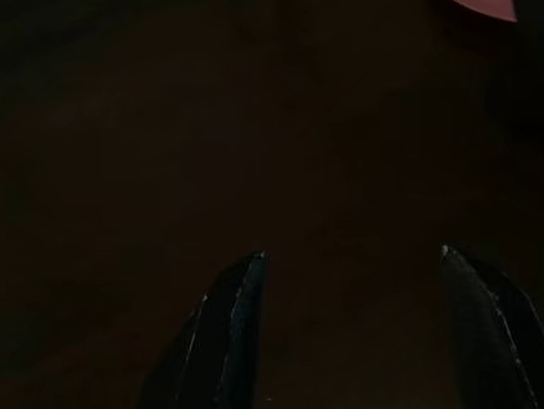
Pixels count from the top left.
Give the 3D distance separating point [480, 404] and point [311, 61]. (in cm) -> 30.3
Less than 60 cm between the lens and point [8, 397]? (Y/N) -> Y
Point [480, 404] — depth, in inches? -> 3.2
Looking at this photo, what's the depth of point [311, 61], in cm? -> 35.4
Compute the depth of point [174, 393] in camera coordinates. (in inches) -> 2.8
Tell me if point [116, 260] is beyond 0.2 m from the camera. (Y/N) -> Y
